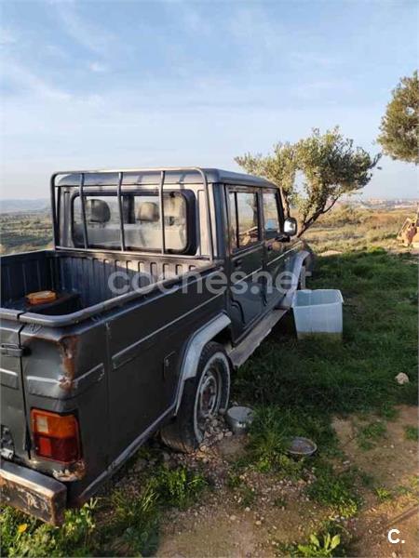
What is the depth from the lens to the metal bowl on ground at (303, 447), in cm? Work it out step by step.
Opposite edges: (286, 447), (317, 447)
Physical size across the line of sight ~ 23.9 cm
Size in pixels = 317 - 286 = 31 px
Focal length ~ 390 px
Depth = focal length * physical size / size in pixels = 390 * 23.9 / 31 = 300.7 cm
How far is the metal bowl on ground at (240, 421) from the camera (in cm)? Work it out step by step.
Opposite edges: (225, 419), (254, 419)
Physical size across the line of sight ~ 24.8 cm
Size in pixels = 254 - 225 = 29 px
Depth = focal length * physical size / size in pixels = 390 * 24.8 / 29 = 333.5 cm
